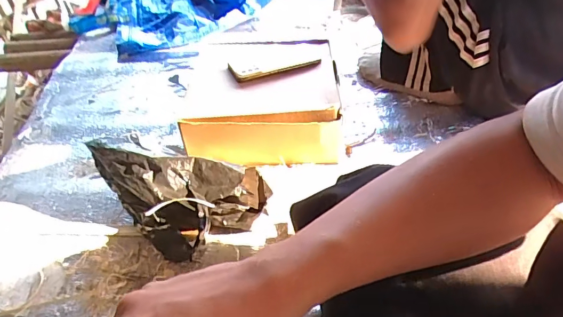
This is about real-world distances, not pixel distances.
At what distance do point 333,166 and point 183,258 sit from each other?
0.945 feet

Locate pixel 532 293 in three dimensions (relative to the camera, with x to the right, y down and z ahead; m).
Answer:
(0.180, 0.096, 0.295)

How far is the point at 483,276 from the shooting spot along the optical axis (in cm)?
30.8

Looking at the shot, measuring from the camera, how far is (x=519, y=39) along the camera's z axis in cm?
57.0

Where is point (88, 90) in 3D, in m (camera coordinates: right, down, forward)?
(-0.410, -0.143, 0.873)

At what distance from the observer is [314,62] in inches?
28.90

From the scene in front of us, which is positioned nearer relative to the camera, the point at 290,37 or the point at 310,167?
the point at 310,167

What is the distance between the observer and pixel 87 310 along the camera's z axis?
49.9 cm

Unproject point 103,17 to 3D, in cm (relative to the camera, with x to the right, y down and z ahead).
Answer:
(-46.9, -37.0, 108.5)

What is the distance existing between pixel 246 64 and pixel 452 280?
1.708 ft

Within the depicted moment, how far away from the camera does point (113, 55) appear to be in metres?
0.979

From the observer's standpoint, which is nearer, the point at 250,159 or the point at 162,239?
the point at 162,239

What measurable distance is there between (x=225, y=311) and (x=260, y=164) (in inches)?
17.73

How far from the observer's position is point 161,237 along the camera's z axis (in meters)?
0.553

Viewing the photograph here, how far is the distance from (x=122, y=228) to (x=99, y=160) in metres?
0.102

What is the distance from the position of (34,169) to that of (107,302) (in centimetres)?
31.8

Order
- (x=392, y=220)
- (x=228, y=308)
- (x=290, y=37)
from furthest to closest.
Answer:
(x=290, y=37)
(x=392, y=220)
(x=228, y=308)

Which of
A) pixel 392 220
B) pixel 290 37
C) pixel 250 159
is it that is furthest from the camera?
pixel 290 37

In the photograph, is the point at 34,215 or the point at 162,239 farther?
the point at 34,215

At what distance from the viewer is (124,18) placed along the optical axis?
1097 millimetres

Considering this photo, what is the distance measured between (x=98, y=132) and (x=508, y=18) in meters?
0.701

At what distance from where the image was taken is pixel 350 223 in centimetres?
27.4

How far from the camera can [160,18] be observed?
1.075m
